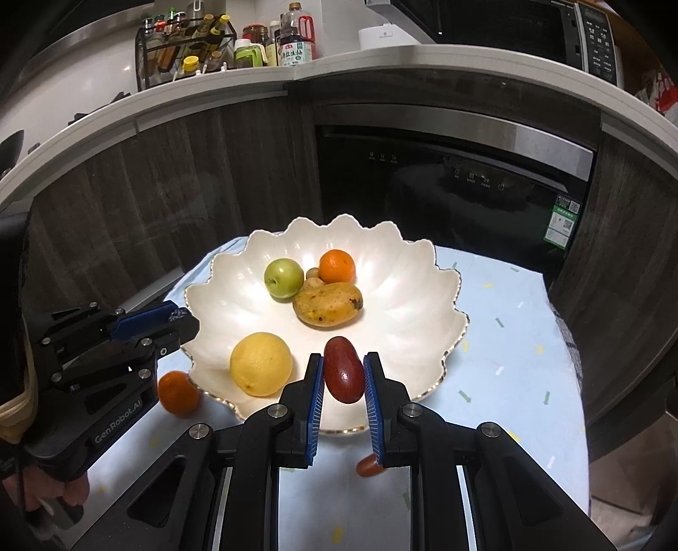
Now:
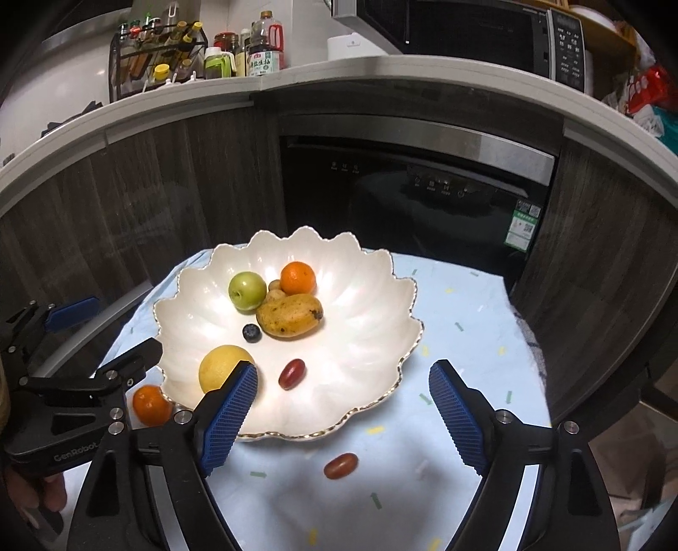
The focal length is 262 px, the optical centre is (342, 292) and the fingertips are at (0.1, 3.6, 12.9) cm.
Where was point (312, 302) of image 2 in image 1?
[352, 291]
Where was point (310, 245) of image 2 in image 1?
[350, 233]
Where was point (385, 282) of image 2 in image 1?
[427, 273]
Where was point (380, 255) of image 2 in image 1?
[423, 245]
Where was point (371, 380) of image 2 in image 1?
[412, 374]
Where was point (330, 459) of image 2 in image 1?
[363, 457]
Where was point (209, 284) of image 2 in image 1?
[244, 270]
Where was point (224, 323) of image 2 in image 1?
[259, 310]
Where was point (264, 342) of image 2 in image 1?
[300, 331]
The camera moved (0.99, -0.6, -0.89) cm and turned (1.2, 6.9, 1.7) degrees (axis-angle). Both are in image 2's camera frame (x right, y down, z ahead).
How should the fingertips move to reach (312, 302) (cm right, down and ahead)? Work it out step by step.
In image 1: (352, 291)
Lens distortion: small
Without the rotation = (352, 291) rotated by (-1.2, -6.9, -1.7) degrees = (320, 297)
Disparity in x = 320 - 312 = 8 px, too small to triangulate
Estimated depth: about 28.1 cm
Right of the camera = (x - centre x) * depth / focal length = (312 - 342) * 28.1 / 262 = -3.2 cm
Down from the camera = (y - centre y) * depth / focal length = (302 - 292) * 28.1 / 262 = 1.1 cm
Offset = (right, down, depth) - fingertips = (-3.2, 1.1, 28.1) - (0.1, 3.6, 12.9) = (-3.3, -2.5, 15.2) cm
Would the fingertips close on that exact spot? no
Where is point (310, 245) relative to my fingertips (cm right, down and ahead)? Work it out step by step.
In image 1: (350, 233)
Lens distortion: small
Without the rotation = (350, 233) rotated by (-1.2, -6.9, -1.7) degrees = (317, 239)
Disparity in x = 317 - 310 = 7 px, too small to triangulate
Estimated depth: about 35.3 cm
Right of the camera = (x - centre x) * depth / focal length = (310 - 342) * 35.3 / 262 = -4.3 cm
Down from the camera = (y - centre y) * depth / focal length = (245 - 292) * 35.3 / 262 = -6.3 cm
Offset = (right, down, depth) - fingertips = (-4.3, -6.3, 35.3) - (0.1, 3.6, 12.9) = (-4.4, -9.9, 22.4) cm
Would the fingertips close on that exact spot? no
